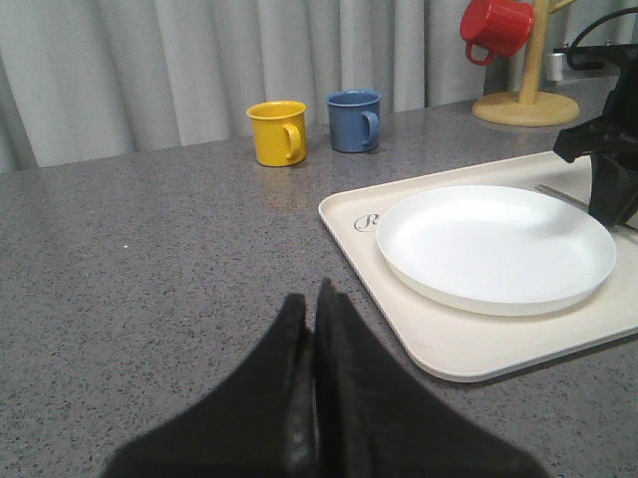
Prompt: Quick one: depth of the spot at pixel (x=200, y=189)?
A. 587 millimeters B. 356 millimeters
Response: A

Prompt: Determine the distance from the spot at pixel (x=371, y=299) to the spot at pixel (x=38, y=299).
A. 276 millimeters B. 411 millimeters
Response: A

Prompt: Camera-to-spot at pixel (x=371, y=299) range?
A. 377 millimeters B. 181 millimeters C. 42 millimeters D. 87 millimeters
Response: A

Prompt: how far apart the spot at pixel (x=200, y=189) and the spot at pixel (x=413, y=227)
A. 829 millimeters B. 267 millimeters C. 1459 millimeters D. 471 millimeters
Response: B

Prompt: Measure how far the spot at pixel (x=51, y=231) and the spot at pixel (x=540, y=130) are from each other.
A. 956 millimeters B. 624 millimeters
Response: B

